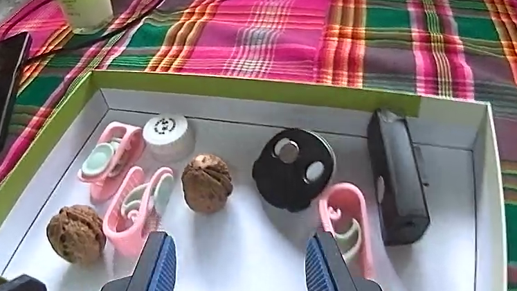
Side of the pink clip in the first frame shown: right.
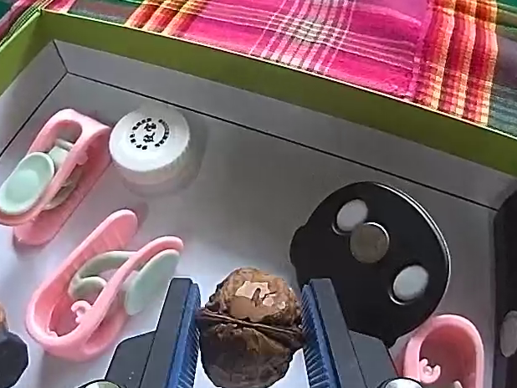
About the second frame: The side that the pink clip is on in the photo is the left.
